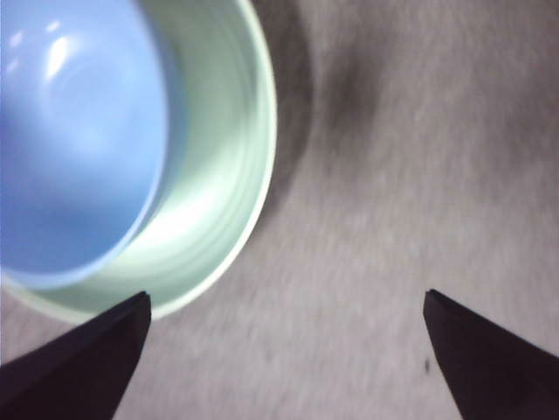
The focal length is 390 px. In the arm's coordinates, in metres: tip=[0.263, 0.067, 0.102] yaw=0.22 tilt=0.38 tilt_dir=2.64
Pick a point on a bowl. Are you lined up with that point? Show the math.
Bowl: at (70, 149)
Going straight down, the gripper lands at: (332, 250)
Offset right in the picture: about -0.142 m
Offset up in the picture: about 0.049 m
Picture right, in the arm's axes = (cos(yaw), sin(yaw)) = (cos(0.22), sin(0.22)) = (0.976, 0.218)
Picture up, in the arm's axes = (-sin(yaw), cos(yaw)) = (-0.218, 0.976)
Move = offset right * picture right + offset up * picture up = -0.142 * (0.976, 0.218) + 0.049 * (-0.218, 0.976) = (-0.149, 0.017) m
New position = tip + move = (0.263, 0.067) + (-0.149, 0.017) = (0.114, 0.084) m
Distance to move = sqrt((-0.149)^2 + 0.017^2) = 0.150 m
Lined up (within 0.02 m)? 0.150 >= 0.02, so no
